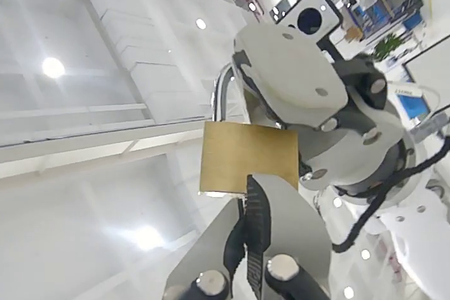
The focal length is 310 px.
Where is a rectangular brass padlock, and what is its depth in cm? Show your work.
Location: (249, 155)
Edges: (201, 156), (298, 162)
Span in the image = sqrt((298 - 201)**2 + (162 - 156)**2) = 97 px
True span ~ 4.6 cm
Depth = focal length * true span / span in the image = 310 * 4.6 / 97 = 14.7 cm
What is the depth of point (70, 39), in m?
4.001
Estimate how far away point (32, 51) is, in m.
3.583
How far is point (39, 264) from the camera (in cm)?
261.0
